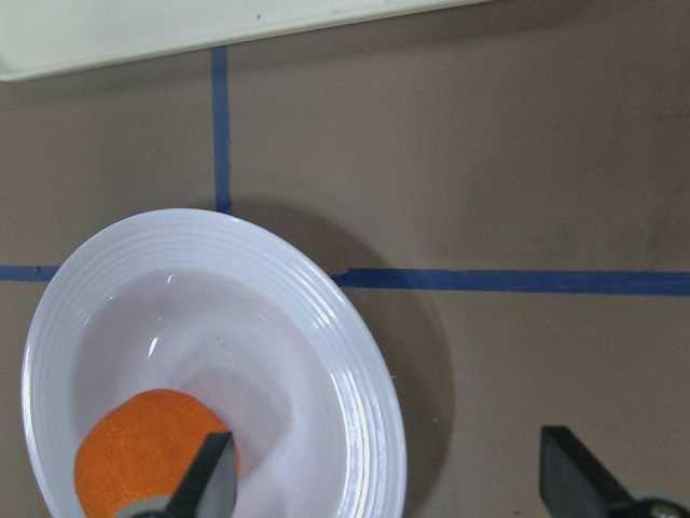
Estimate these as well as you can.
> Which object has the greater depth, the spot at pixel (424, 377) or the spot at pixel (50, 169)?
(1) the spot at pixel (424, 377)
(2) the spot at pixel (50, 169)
(2) the spot at pixel (50, 169)
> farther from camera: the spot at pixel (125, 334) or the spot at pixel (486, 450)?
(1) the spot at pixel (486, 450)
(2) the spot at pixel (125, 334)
(2) the spot at pixel (125, 334)
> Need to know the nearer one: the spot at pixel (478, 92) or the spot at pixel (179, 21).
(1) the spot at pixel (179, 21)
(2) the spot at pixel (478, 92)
(2) the spot at pixel (478, 92)
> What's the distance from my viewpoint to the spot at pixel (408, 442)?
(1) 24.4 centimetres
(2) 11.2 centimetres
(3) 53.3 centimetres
(1) 24.4 centimetres
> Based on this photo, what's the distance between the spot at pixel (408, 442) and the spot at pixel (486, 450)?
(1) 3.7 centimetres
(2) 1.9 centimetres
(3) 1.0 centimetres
(1) 3.7 centimetres
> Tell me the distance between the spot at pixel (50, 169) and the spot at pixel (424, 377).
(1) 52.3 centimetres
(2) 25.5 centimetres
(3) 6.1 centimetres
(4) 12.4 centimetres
(2) 25.5 centimetres
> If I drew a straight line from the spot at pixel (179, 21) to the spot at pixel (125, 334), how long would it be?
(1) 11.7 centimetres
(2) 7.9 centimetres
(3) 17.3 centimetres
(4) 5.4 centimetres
(3) 17.3 centimetres
